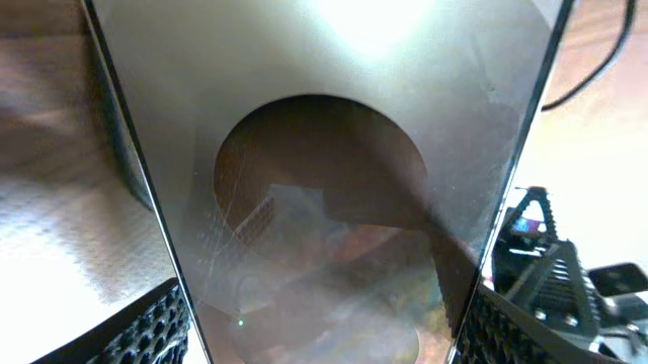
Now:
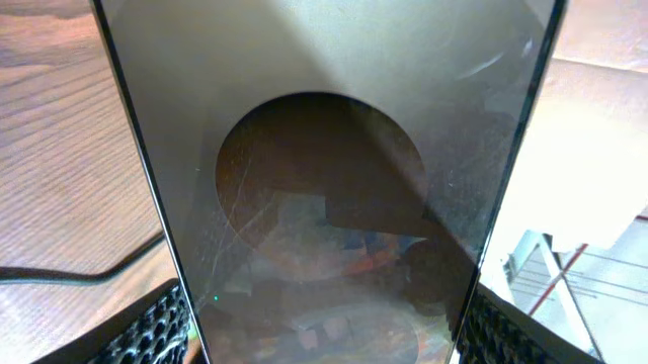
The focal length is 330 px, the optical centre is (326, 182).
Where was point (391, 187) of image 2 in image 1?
moved
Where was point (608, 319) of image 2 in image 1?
out of view
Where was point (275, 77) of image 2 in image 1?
moved
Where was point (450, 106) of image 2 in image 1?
moved
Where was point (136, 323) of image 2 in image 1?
on the gripper
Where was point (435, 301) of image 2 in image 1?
moved
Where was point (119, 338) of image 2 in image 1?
on the gripper
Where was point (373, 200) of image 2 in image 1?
moved
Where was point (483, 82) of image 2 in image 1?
moved
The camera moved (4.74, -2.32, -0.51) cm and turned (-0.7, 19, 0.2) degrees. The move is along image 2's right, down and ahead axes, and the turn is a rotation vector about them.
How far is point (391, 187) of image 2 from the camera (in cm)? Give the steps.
Match in image 1: it moved, so can't triangulate
Depth by eye ~ 7.6 cm
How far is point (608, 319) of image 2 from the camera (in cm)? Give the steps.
Match in image 1: out of view, so can't triangulate
Depth by eye ~ 247.0 cm
